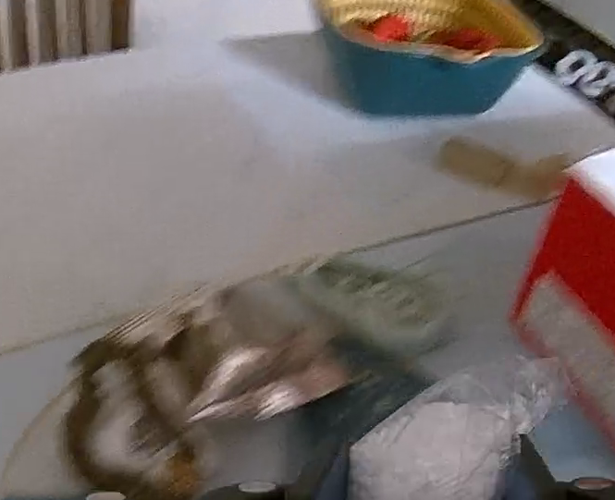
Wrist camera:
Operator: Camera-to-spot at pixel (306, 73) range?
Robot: 23.1 inches
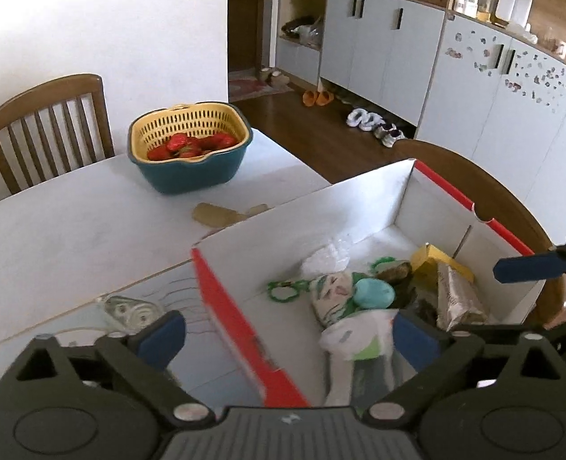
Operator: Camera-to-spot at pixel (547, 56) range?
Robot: 41.8 inches
